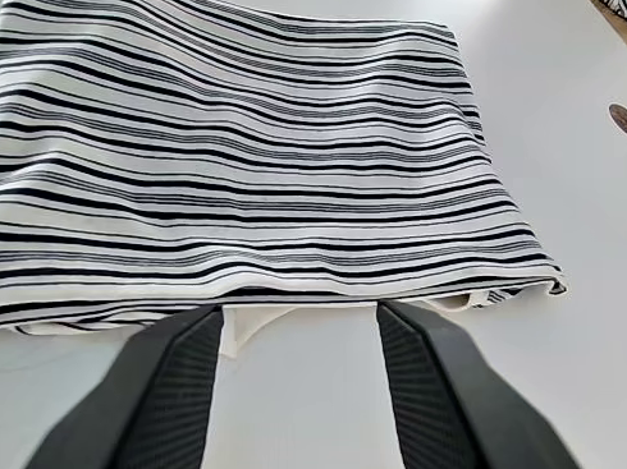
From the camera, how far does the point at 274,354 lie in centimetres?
16.5

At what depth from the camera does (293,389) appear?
16.0 centimetres

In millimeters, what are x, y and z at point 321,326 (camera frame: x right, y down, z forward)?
(4, 43, 176)

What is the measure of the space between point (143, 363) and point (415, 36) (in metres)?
0.294

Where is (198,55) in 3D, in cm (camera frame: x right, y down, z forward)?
(-6.6, -10.3, 23.6)

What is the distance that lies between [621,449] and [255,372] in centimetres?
19.0

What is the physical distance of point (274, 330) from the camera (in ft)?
0.559

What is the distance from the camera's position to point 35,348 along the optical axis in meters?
0.144

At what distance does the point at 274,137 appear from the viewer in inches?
8.73

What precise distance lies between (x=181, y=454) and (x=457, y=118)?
0.252 meters

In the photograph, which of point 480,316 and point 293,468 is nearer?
point 293,468

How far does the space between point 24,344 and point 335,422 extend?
124 mm

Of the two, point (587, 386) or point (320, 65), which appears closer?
point (587, 386)

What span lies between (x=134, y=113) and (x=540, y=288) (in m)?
0.240

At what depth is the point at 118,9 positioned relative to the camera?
226mm

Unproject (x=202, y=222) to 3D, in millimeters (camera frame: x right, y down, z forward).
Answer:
(-52, -5, 183)

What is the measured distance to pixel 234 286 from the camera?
164 millimetres

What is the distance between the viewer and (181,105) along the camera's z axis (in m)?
0.213

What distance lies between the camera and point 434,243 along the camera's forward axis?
0.205 meters

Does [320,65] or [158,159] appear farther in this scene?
[320,65]

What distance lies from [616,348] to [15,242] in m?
0.301

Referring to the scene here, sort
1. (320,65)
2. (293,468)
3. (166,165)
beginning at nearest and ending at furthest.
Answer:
1. (293,468)
2. (166,165)
3. (320,65)

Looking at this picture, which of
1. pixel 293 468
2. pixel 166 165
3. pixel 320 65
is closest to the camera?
pixel 293 468
